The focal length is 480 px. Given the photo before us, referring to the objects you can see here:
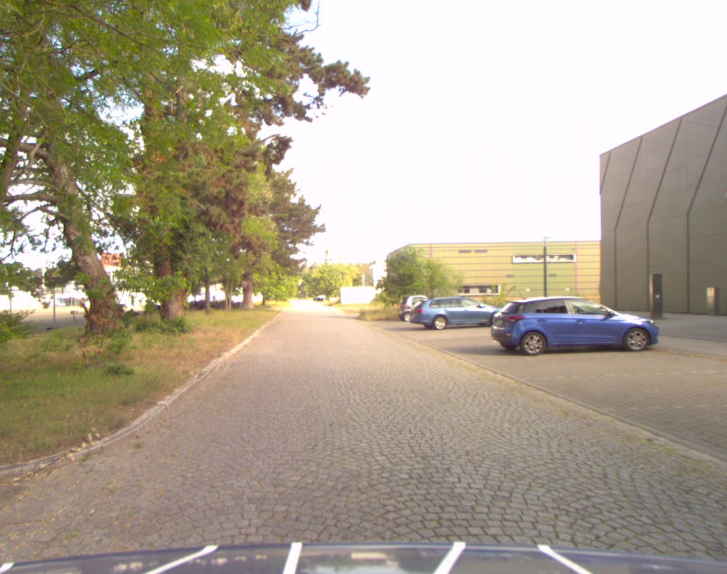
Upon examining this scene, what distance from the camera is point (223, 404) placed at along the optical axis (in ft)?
24.5

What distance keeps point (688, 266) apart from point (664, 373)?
18.5 metres

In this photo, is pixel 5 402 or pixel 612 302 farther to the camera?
pixel 612 302

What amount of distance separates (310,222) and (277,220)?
2.61 m

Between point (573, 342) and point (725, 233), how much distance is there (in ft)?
52.4

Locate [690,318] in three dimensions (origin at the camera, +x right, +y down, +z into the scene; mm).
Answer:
(14118, 1454, 23583)

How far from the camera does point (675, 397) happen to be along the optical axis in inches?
335

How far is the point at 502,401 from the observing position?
314 inches

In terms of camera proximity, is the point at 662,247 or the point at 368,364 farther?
the point at 662,247

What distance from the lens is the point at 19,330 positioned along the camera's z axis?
15.5 metres

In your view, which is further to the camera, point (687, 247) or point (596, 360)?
point (687, 247)

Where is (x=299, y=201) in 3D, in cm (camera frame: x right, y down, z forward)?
(-526, -650, 3665)

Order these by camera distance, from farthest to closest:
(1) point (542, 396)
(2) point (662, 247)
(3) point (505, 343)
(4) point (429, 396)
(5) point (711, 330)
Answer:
(2) point (662, 247)
(5) point (711, 330)
(3) point (505, 343)
(1) point (542, 396)
(4) point (429, 396)

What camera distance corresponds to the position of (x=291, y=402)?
7.50 m

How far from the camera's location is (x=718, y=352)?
43.5 feet

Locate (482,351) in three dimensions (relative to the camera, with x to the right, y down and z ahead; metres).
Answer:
(3.35, 1.93, 14.80)

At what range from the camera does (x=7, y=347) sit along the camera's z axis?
11664 mm

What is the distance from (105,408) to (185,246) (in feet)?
33.7

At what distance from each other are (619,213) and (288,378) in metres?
27.9

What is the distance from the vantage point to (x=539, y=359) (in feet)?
43.0

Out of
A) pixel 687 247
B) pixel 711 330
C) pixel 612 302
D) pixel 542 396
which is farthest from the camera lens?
pixel 612 302

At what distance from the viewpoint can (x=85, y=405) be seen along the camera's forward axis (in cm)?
607

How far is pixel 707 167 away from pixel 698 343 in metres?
14.1
